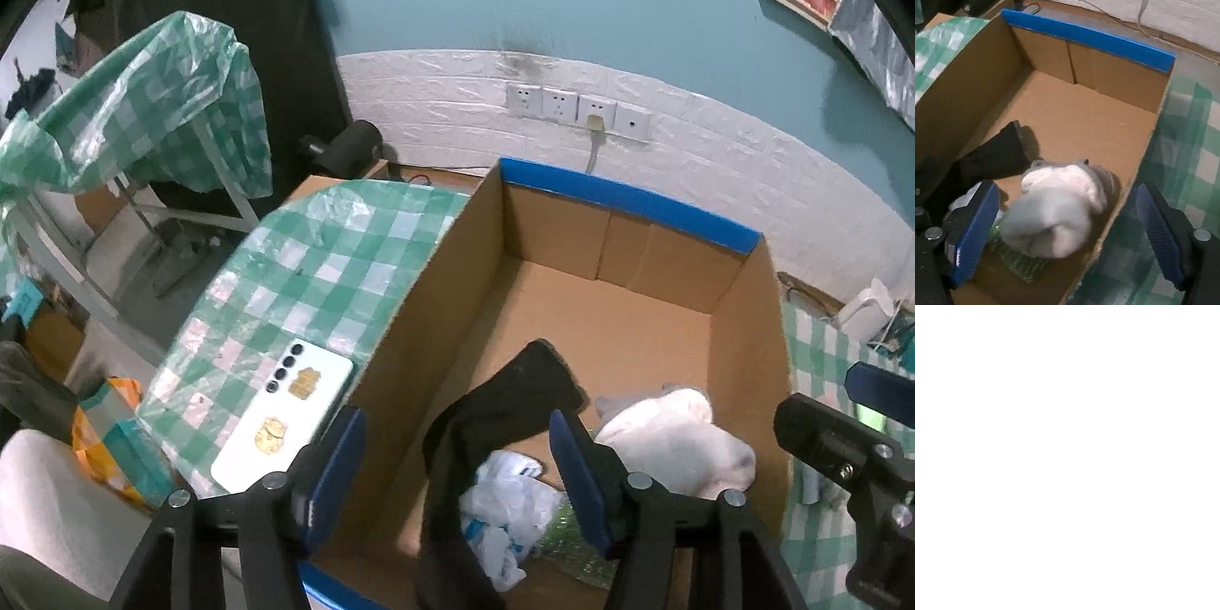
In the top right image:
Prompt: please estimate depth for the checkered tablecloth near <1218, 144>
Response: 10.5 in

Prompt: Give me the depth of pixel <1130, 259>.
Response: 9.4 in

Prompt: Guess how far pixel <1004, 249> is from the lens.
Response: 10.3 in

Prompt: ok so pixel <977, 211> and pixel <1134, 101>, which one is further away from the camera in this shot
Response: pixel <1134, 101>

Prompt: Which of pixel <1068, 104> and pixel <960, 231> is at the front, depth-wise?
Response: pixel <960, 231>

